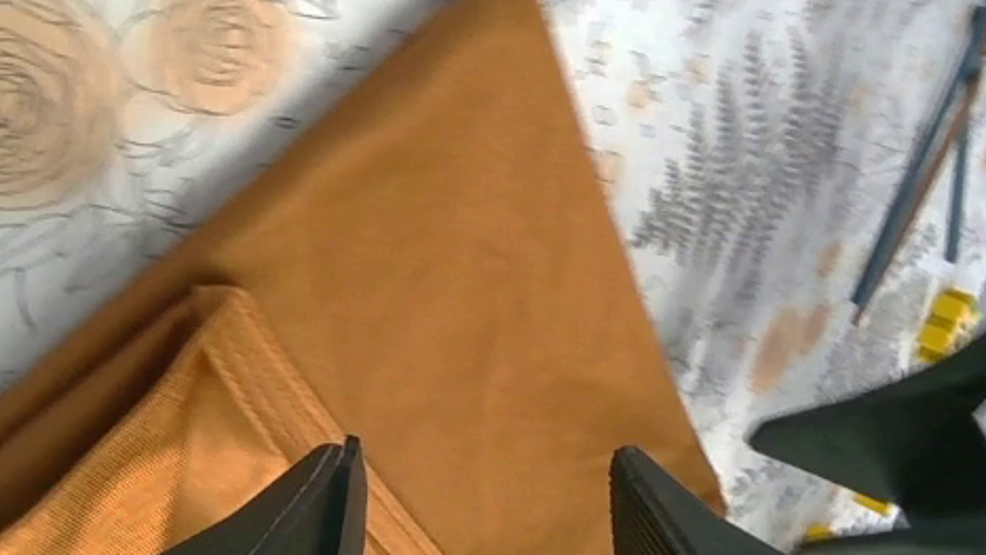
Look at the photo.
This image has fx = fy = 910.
The left/right displacement of the utensils near [944, 140] relative to the tool tip is 25 centimeters right.
In the gripper's forward direction, the gap from the tips to the utensils near [944, 140] measures 32 centimeters.
